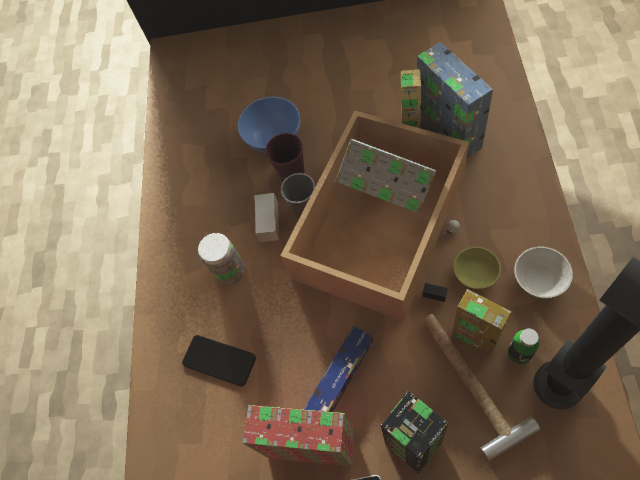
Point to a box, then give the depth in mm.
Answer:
(299, 435), 967 mm

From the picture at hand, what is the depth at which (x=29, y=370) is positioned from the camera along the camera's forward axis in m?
2.194

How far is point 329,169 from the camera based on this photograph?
50.32 inches

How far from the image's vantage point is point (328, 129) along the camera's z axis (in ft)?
4.833

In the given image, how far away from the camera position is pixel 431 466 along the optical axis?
1.106 meters

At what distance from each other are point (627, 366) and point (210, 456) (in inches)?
55.77

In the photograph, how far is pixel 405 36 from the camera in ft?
5.161

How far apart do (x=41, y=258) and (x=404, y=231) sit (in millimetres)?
1687

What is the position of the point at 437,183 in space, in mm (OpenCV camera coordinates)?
(265, -128, 1363)

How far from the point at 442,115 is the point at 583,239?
1.081 metres

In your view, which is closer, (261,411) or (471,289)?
(261,411)

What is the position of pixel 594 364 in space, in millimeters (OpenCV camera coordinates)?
(413, 187, 908)

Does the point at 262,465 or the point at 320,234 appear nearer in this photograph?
the point at 262,465

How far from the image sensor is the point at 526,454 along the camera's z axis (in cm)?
109.4

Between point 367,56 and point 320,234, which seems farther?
point 367,56

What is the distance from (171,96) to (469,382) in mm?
1035

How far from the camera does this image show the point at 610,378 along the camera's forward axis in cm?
113.2

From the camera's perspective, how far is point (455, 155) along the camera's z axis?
1304mm
